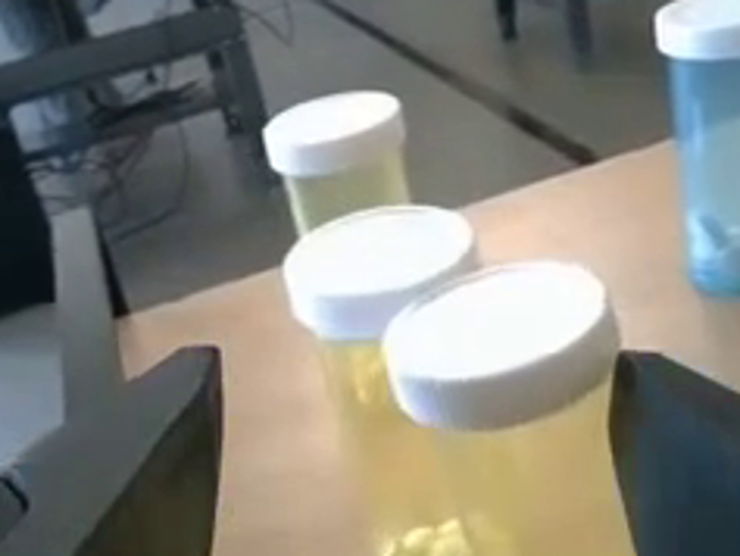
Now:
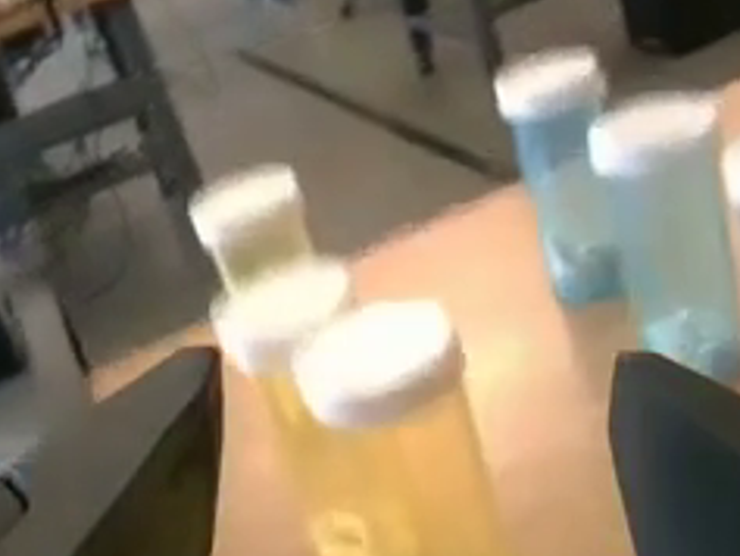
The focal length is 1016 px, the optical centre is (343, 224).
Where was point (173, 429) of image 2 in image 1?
on the gripper
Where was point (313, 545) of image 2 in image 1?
out of view
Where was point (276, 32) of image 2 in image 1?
out of view
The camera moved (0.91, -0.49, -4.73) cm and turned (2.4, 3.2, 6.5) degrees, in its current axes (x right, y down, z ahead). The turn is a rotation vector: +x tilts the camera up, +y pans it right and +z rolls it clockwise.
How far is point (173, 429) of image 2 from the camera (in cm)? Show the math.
Same point in image 1: it moves with the camera, so can't triangulate
Depth by eye ≈ 8.3 cm
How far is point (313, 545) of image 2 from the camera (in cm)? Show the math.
Same point in image 1: out of view, so can't triangulate
Depth by eye ≈ 21.8 cm
